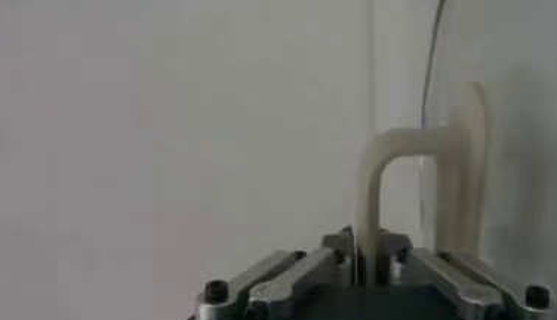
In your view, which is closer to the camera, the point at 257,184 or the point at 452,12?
the point at 452,12

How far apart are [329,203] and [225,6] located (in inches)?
9.71

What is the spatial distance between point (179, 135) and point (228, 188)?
0.263 feet

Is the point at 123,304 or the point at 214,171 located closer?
the point at 214,171

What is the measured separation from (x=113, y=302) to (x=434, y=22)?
0.500 meters

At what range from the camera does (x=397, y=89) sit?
1.358 ft

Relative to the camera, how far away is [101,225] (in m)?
0.585

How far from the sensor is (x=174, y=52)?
1.744ft

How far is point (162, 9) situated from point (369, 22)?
0.220 metres

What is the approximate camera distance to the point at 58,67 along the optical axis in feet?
1.770

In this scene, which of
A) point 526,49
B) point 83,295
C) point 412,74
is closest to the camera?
point 526,49

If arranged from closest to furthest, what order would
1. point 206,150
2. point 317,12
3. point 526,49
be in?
point 526,49 → point 317,12 → point 206,150

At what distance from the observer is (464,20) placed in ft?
0.740

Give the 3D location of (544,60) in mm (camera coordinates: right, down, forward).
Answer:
(92, -34, 156)

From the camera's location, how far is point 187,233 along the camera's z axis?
1.915 ft

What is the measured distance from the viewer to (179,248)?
0.589 m

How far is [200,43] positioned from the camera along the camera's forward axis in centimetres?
52.8

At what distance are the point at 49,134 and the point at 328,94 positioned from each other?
303 mm

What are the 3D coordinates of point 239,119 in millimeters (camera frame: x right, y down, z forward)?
(-42, -46, 547)

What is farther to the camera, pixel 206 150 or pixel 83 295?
pixel 83 295

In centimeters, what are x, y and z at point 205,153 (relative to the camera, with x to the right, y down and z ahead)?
(-7.9, -0.9, 55.9)

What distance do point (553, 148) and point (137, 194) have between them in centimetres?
48.9

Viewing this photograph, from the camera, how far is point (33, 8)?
524mm
